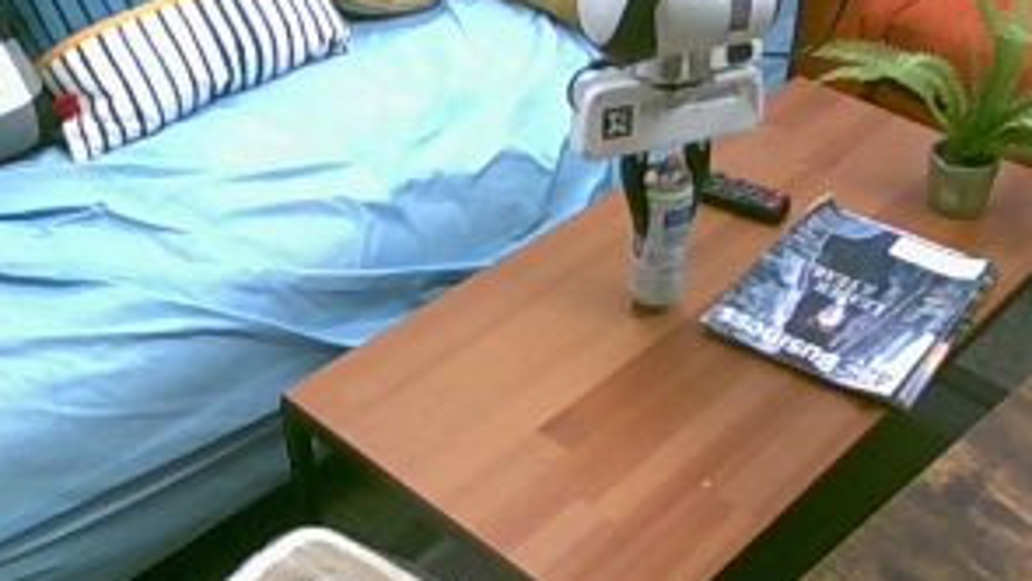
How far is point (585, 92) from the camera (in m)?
1.295
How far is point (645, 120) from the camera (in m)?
1.325
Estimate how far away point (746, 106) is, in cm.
136.5
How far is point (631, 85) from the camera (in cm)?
130.3
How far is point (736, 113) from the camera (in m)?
1.364
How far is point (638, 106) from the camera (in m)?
1.318
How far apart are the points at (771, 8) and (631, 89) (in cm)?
17.2
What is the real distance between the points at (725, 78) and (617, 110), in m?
0.112
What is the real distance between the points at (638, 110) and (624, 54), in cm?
16.9
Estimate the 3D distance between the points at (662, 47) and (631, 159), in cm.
20.4
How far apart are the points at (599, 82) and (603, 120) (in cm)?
3.6
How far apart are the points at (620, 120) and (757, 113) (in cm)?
15.0
